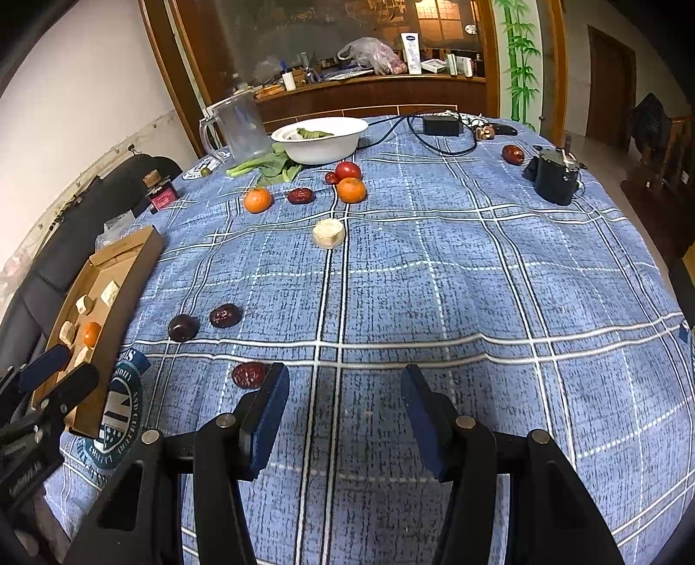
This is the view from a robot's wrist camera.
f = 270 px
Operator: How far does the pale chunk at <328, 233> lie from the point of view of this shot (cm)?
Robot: About 24.1 cm
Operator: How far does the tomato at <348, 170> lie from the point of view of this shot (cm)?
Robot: About 30.8 cm
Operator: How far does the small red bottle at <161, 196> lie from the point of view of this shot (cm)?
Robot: About 40.9 cm
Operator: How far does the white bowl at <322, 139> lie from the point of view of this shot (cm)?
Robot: About 31.2 cm
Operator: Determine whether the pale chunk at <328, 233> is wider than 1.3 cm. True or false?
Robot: True
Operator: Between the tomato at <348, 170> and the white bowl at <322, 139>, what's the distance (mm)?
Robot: About 62 mm
